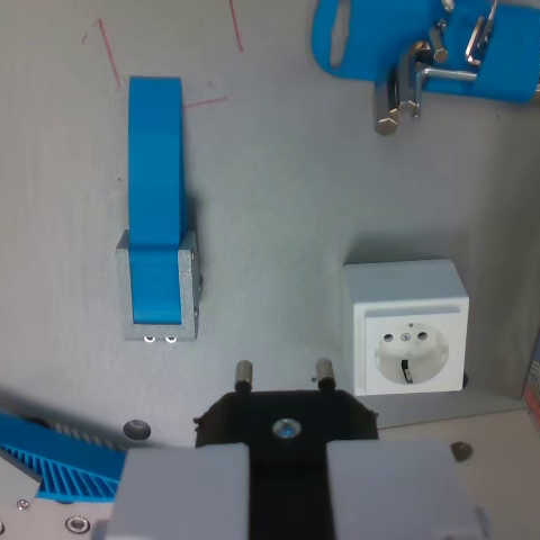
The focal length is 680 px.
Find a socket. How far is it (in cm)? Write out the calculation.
Pixel: (405, 308)
Opposite edges: (403, 262), (409, 393)
Size in the image = sqrt((409 - 403)^2 + (393 - 262)^2) = 131 px
Physical size ≈ 7.4 cm
Distance = focal length * physical size / size in the image = 680 * 7.4 / 131 = 38.4 cm
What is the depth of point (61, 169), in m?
0.373
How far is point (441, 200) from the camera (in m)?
0.381
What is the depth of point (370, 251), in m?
0.396
